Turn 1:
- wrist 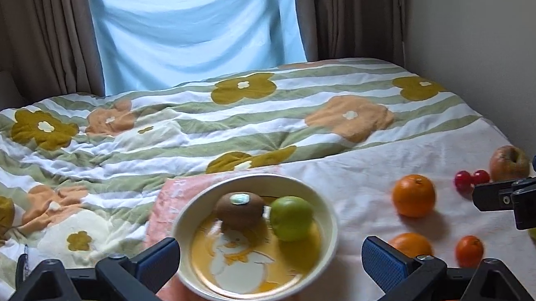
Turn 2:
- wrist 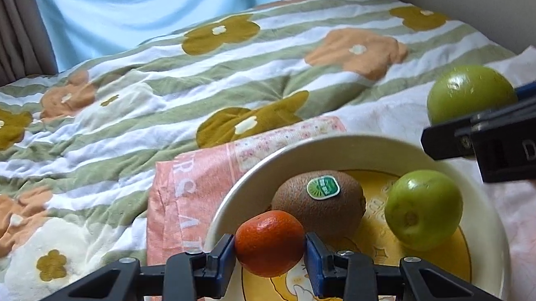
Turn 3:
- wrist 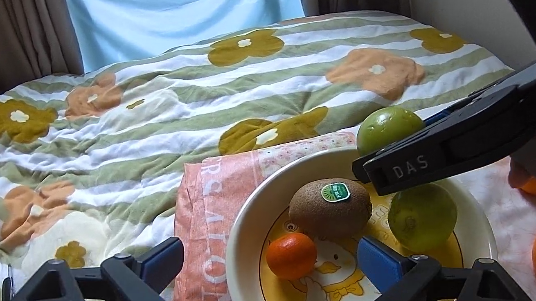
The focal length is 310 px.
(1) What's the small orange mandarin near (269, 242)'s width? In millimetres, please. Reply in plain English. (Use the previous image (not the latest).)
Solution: Around 32 mm across.
